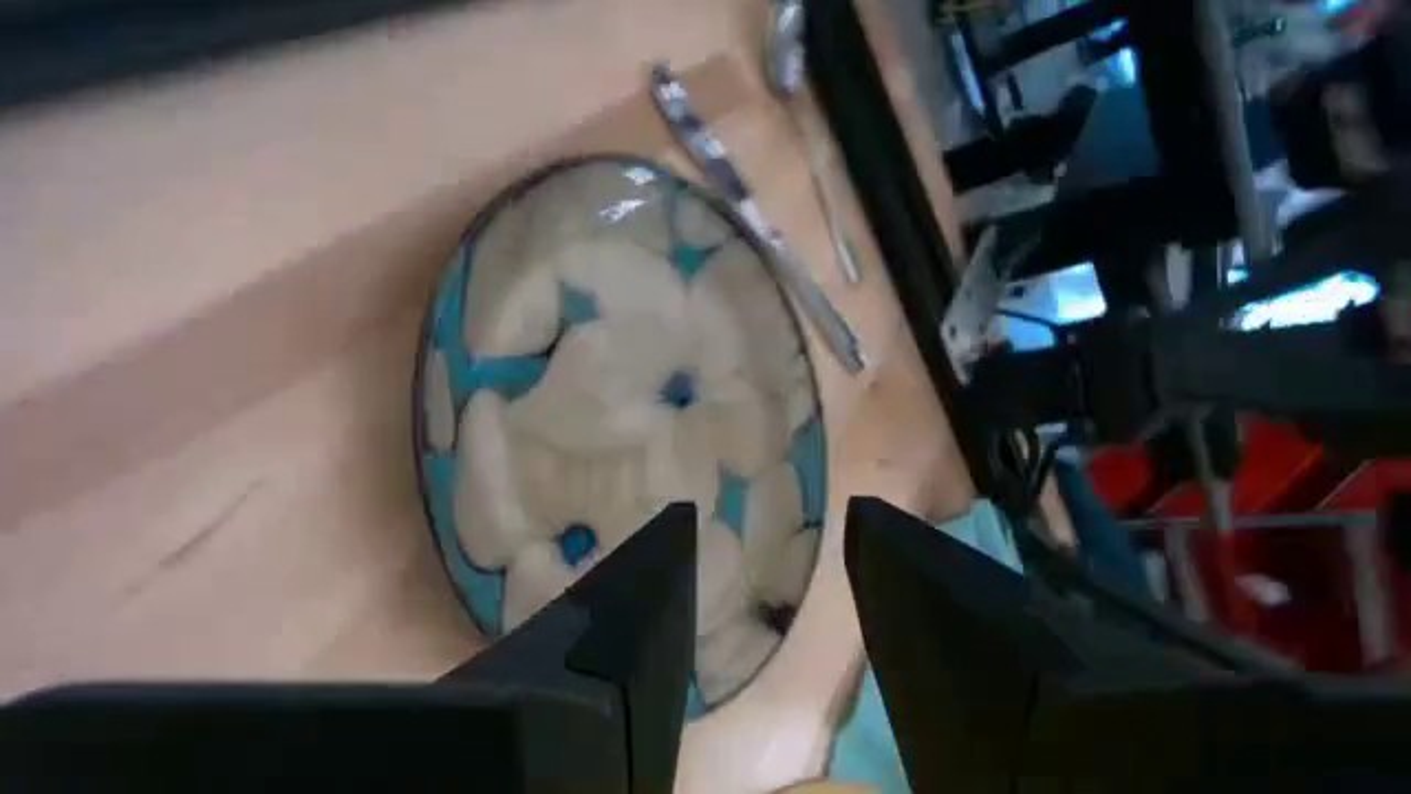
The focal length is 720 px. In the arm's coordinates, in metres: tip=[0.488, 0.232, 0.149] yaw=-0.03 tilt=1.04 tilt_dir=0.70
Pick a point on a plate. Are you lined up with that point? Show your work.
Plate: at (620, 387)
Spot straight below the gripper: (357, 558)
Gap right in the picture: about 0.089 m
Gap up in the picture: about 0.067 m
Picture right, in the arm's axes = (cos(yaw), sin(yaw)) = (cos(-0.03), sin(-0.03)) = (1.000, -0.030)
Picture up, in the arm's axes = (-sin(yaw), cos(yaw)) = (0.030, 1.000)
Move = gap right * picture right + gap up * picture up = 0.089 * (1.000, -0.030) + 0.067 * (0.030, 1.000) = (0.091, 0.064) m
New position = tip + move = (0.488, 0.232) + (0.091, 0.064) = (0.579, 0.296) m
Distance to move = sqrt(0.091^2 + 0.064^2) = 0.111 m
Lined up (within 0.02 m)? 0.111 >= 0.02, so no
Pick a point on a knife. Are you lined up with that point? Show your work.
Knife: at (693, 133)
Spot straight below the gripper: (357, 558)
Gap right in the picture: about 0.117 m
Gap up in the picture: about 0.189 m
Picture right, in the arm's axes = (cos(yaw), sin(yaw)) = (cos(-0.03), sin(-0.03)) = (1.000, -0.030)
Picture up, in the arm's axes = (-sin(yaw), cos(yaw)) = (0.030, 1.000)
Move = gap right * picture right + gap up * picture up = 0.117 * (1.000, -0.030) + 0.189 * (0.030, 1.000) = (0.123, 0.185) m
New position = tip + move = (0.488, 0.232) + (0.123, 0.185) = (0.611, 0.417) m
Distance to move = sqrt(0.123^2 + 0.185^2) = 0.222 m
Lined up (within 0.02 m)? 0.222 >= 0.02, so no
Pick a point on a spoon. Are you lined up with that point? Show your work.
Spoon: at (785, 65)
Spot straight below the gripper: (357, 558)
Gap right in the picture: about 0.184 m
Gap up in the picture: about 0.265 m
Picture right, in the arm's axes = (cos(yaw), sin(yaw)) = (cos(-0.03), sin(-0.03)) = (1.000, -0.030)
Picture up, in the arm's axes = (-sin(yaw), cos(yaw)) = (0.030, 1.000)
Move = gap right * picture right + gap up * picture up = 0.184 * (1.000, -0.030) + 0.265 * (0.030, 1.000) = (0.192, 0.259) m
New position = tip + move = (0.488, 0.232) + (0.192, 0.259) = (0.680, 0.491) m
Distance to move = sqrt(0.192^2 + 0.259^2) = 0.322 m
Lined up (within 0.02 m)? 0.322 >= 0.02, so no
